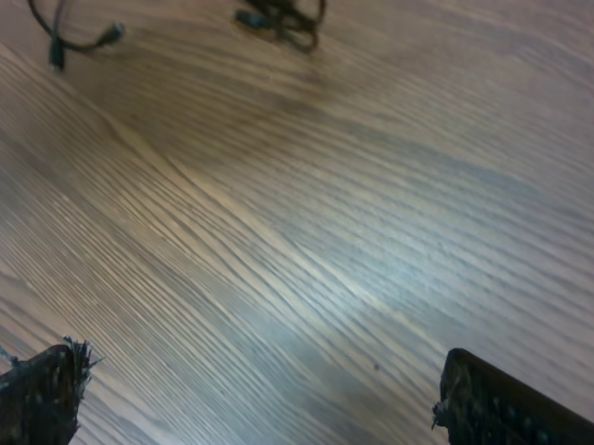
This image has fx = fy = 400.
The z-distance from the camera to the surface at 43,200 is 34.4 centimetres.
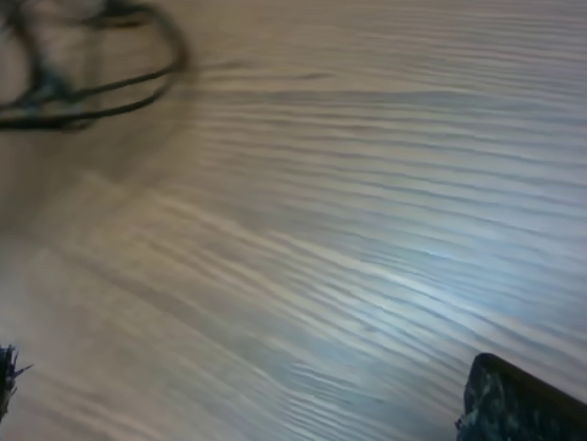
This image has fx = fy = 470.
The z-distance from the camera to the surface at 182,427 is 32.4 centimetres.
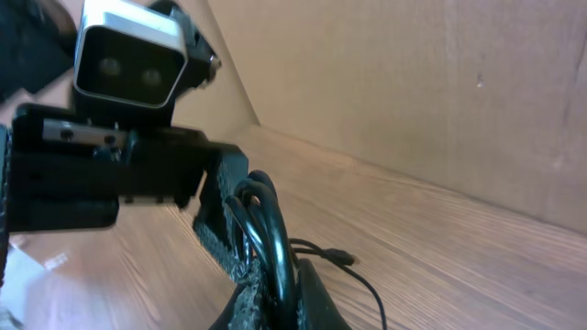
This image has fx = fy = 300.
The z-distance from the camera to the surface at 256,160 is 88.5 centimetres.
